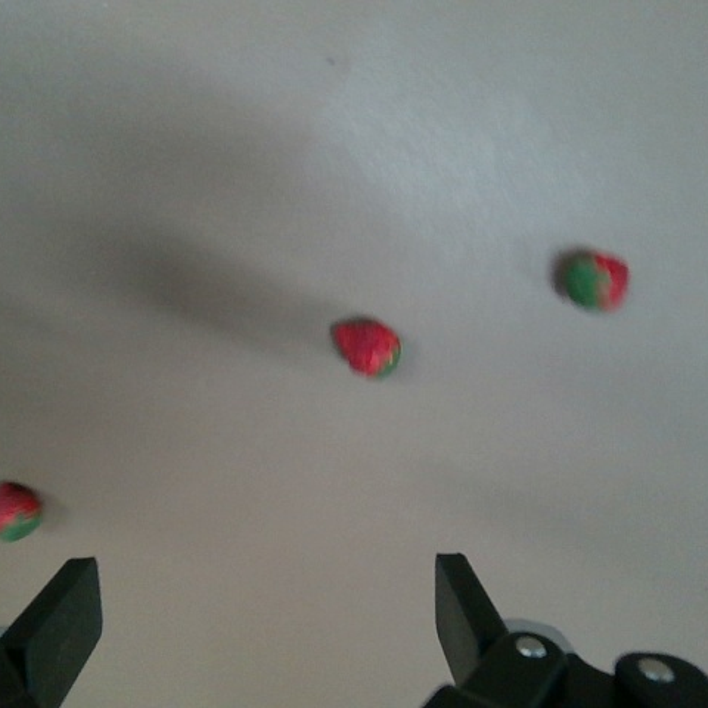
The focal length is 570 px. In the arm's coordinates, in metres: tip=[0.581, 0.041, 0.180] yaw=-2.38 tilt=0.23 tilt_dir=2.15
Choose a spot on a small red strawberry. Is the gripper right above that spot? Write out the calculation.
Small red strawberry: pixel (15, 512)
Going straight down, the gripper lands at: (297, 353)
Offset right in the image ≈ -0.177 m
Offset up in the image ≈ -0.097 m
Image right, in the arm's axes = (cos(yaw), sin(yaw)) = (cos(-2.38), sin(-2.38)) = (-0.724, -0.690)
Image up, in the arm's axes = (-sin(yaw), cos(yaw)) = (0.690, -0.724)
Move = offset right * image right + offset up * image up = -0.177 * (-0.724, -0.690) + (-0.097) * (0.690, -0.724) = (0.061, 0.192) m
Target = tip + move = (0.581, 0.041) + (0.061, 0.192) = (0.642, 0.233) m
Distance to move = sqrt(0.061^2 + 0.192^2) = 0.201 m
Lined up (within 0.02 m)? 0.201 >= 0.02, so no
